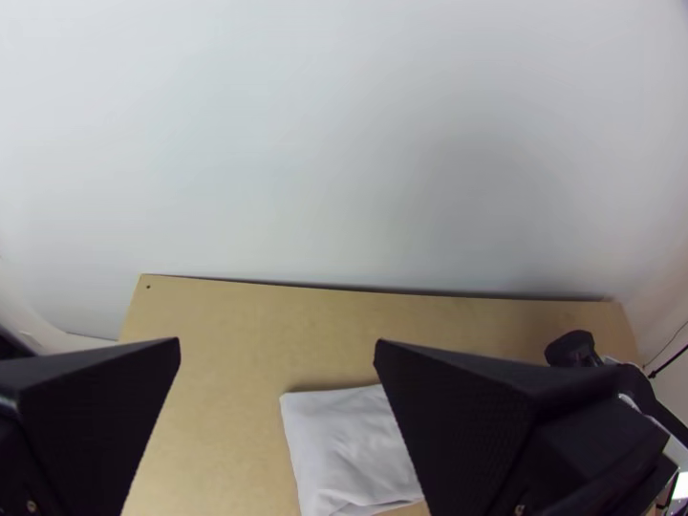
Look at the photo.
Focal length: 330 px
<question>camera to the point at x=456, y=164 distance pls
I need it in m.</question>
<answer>~0.409 meters</answer>
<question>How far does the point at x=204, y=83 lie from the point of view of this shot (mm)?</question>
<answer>~291 millimeters</answer>
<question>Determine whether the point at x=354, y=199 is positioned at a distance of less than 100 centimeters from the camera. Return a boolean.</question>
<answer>true</answer>
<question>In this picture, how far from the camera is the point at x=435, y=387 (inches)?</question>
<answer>~3.0 inches</answer>
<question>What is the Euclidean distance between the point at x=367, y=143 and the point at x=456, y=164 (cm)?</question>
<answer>~12.6 centimeters</answer>
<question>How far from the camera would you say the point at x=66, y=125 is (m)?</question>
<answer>~0.281 meters</answer>
